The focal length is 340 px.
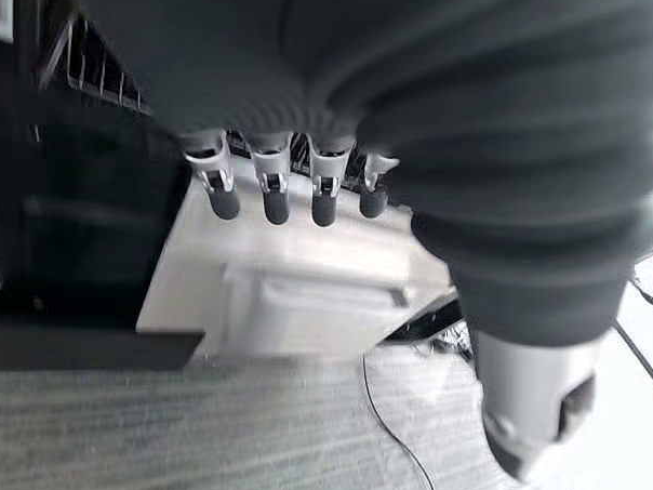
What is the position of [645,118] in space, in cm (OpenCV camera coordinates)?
(4.2, -1.6, 4.5)

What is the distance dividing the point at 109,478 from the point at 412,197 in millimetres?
642

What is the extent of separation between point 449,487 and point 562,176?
0.931 metres

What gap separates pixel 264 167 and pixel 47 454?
1.916 feet

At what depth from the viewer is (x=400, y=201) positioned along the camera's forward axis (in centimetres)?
6.9

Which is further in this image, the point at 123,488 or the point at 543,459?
the point at 123,488

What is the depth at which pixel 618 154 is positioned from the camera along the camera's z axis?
0.046 meters

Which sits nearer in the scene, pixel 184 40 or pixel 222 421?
pixel 184 40

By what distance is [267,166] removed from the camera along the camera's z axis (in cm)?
15.4

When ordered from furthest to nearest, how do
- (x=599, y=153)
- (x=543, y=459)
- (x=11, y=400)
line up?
(x=11, y=400) → (x=543, y=459) → (x=599, y=153)

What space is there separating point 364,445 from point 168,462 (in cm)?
39.2

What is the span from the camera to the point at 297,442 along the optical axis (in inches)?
25.38

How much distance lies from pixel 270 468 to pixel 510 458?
2.122 feet

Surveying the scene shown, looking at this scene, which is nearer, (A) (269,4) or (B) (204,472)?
(A) (269,4)

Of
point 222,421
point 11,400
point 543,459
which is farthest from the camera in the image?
point 222,421

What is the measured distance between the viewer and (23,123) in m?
0.152

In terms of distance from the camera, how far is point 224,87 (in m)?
0.071

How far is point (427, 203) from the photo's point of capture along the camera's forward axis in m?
0.062

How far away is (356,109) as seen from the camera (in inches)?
2.55

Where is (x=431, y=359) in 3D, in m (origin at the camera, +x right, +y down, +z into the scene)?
(0.302, 0.330, 0.951)

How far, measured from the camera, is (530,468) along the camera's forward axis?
0.075m

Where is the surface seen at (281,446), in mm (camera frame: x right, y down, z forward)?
(-86, 386, 628)
